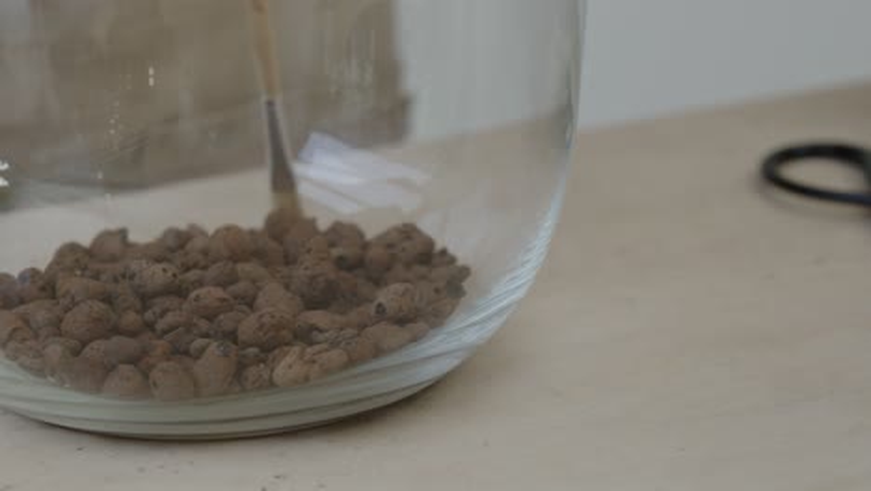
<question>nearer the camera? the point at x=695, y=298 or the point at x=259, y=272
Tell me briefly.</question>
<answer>Looks like the point at x=259, y=272.</answer>
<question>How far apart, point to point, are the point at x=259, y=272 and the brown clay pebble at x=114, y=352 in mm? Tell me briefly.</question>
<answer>About 51 mm.</answer>
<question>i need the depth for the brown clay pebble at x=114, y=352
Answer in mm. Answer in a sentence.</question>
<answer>The camera is 491 mm from the brown clay pebble at x=114, y=352.</answer>
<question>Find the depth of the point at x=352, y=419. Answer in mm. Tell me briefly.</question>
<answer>About 520 mm from the camera.</answer>
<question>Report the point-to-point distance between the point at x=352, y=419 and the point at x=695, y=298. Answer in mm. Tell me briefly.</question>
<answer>Roughly 143 mm.</answer>
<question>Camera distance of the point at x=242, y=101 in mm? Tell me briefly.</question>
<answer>615 mm from the camera.</answer>
